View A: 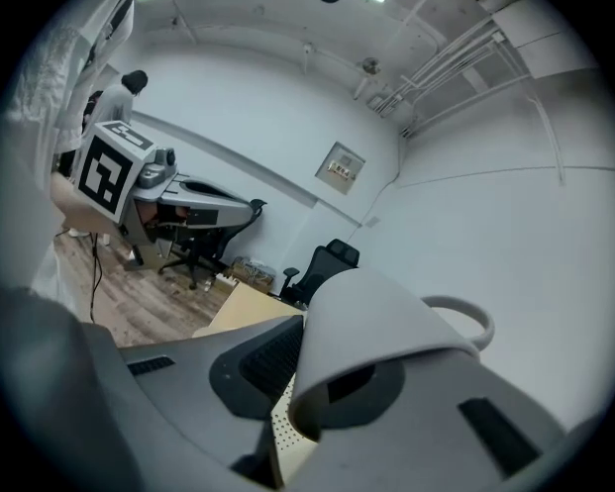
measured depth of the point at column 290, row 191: 1.81 m
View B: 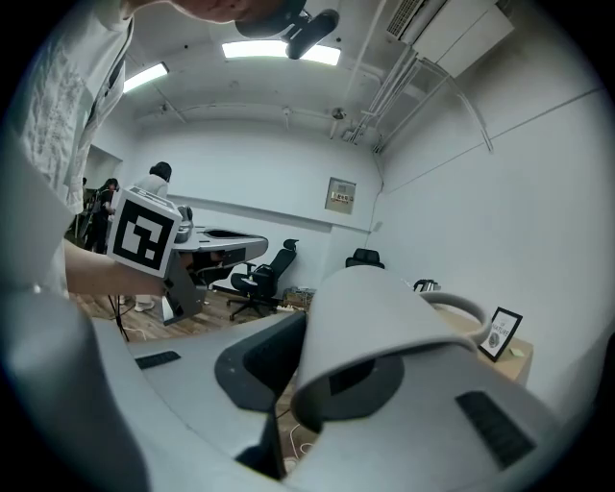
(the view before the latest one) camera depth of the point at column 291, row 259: 1.95 m
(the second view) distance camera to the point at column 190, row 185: 2.09 m
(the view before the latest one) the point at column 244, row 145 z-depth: 1.56 m
